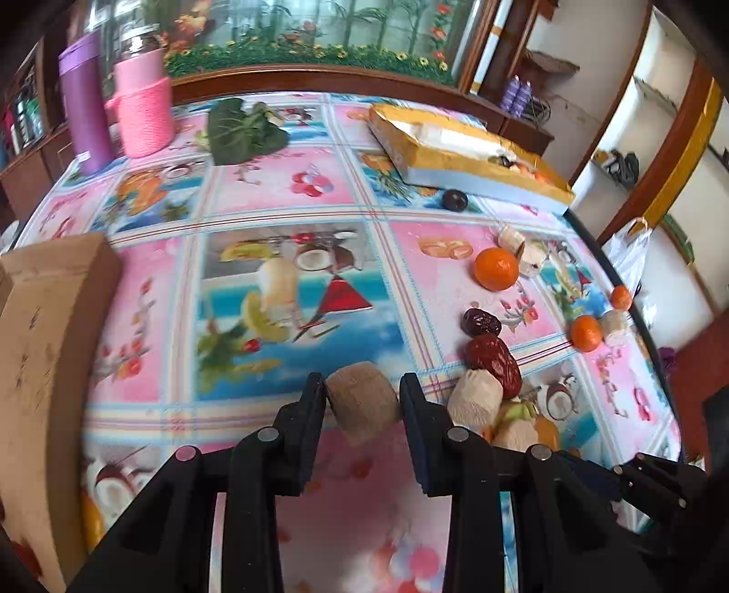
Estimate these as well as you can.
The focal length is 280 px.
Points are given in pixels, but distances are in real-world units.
Prompt: What's the as-the-crow-flies distance from the spot at (334, 305) to the spot at (585, 418)? Answer in a sentence.
Response: Going straight from the spot at (334, 305) to the spot at (585, 418) covers 21.3cm.

Prompt: Are the camera and the spot at (218, 378) less than 9cm apart? Reply YES or NO.
Response: NO

Prompt: Depth difference? the spot at (196, 181) vs. the tan cylindrical chunk at (363, 401). Answer in a sentence.
Response: The spot at (196, 181) is more remote from the camera than the tan cylindrical chunk at (363, 401) by 11.2cm.

